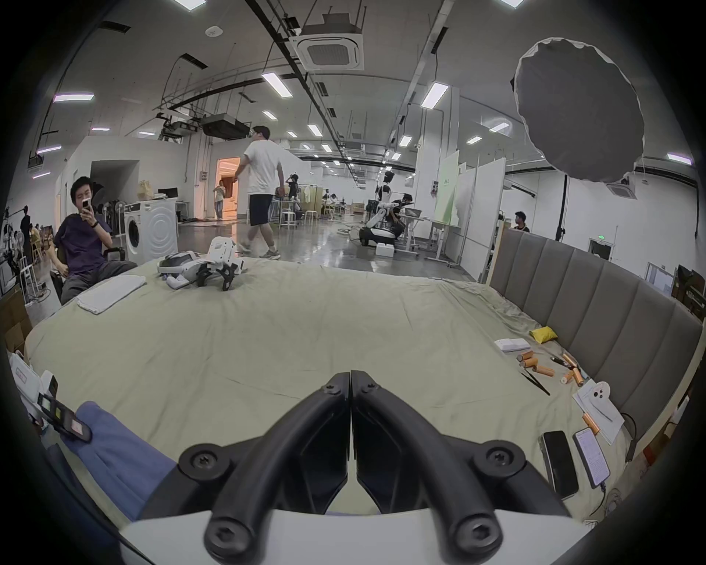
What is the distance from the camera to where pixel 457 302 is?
78.2 centimetres

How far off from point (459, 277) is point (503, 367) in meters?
2.67

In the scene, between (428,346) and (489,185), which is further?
(489,185)

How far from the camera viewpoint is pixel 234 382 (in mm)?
326

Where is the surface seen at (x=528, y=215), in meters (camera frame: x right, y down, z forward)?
(6.208, -2.404, 5.440)

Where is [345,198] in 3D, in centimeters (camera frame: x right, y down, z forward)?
(-24.7, -276.0, 645.1)

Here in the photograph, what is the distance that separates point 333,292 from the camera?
2.486ft

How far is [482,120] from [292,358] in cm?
756.9

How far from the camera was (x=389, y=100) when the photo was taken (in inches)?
179.83

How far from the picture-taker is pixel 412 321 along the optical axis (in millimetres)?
626

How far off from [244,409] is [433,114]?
6889 millimetres

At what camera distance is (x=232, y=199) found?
5.99 metres

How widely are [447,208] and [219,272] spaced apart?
3.74 meters

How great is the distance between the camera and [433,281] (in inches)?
39.84

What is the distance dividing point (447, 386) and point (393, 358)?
5.48 inches

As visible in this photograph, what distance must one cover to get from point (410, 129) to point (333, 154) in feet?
9.05

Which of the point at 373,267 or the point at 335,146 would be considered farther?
the point at 335,146

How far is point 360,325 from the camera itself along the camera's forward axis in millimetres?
578

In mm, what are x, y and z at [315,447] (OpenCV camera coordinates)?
(-14, 62, 62)

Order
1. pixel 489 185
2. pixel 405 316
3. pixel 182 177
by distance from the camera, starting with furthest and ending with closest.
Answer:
pixel 182 177 → pixel 489 185 → pixel 405 316

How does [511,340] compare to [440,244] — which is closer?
[511,340]

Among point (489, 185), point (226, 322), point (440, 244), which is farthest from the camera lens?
point (440, 244)

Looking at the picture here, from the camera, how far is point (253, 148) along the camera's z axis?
6.950ft
